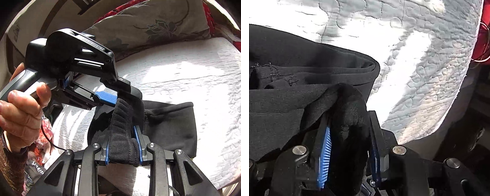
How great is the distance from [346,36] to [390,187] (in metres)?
0.176

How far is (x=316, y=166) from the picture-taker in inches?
2.90

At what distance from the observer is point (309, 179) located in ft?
0.218

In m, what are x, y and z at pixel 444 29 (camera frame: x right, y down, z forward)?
(0.158, -0.132, 0.322)

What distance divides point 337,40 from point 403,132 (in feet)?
0.852

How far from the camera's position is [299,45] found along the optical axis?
0.140m

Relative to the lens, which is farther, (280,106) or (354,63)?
(354,63)

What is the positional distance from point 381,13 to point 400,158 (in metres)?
0.196

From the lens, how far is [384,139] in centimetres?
9.4

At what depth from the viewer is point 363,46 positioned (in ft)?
0.744

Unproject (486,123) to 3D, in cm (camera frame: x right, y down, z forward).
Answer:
(151.7, 38.2, 195.5)

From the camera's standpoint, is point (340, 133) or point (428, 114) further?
point (428, 114)

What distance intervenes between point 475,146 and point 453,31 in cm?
225.1

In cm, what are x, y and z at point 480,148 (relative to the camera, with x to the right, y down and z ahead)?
(147.9, 72.5, 199.1)

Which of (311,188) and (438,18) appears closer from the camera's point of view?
(311,188)

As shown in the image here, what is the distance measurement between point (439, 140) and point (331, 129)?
2.244 m

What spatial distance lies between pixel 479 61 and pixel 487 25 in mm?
143

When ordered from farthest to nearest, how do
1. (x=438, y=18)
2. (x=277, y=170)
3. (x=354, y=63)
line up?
(x=438, y=18)
(x=354, y=63)
(x=277, y=170)

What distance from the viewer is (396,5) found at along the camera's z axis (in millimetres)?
225

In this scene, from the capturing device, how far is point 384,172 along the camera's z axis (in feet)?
0.246

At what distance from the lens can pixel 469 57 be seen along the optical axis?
0.461m

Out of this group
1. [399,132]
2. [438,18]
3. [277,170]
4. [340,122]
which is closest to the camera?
[277,170]

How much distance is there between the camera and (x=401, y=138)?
0.393 m
